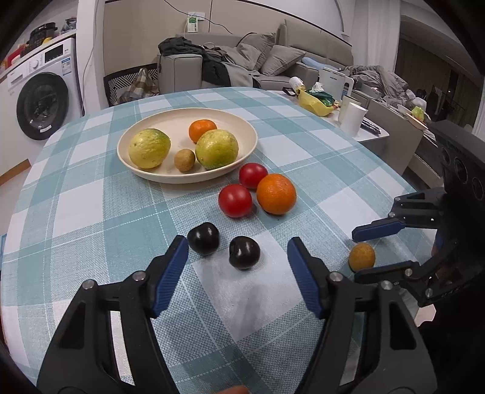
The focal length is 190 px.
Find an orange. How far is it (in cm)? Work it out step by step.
Position in the image: (275, 192)
Edges: (264, 177), (287, 211)
Size in pixels = √((287 - 264)² + (211 - 177)²) = 41 px
Actual size ≈ 3.9 cm
Depth = focal length × actual size / size in pixels = 190 × 3.9 / 41 = 18.1 cm
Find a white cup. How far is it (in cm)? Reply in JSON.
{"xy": [354, 115], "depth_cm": 56.3}
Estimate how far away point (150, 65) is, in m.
1.302
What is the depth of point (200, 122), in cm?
24.8
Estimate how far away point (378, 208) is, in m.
0.208
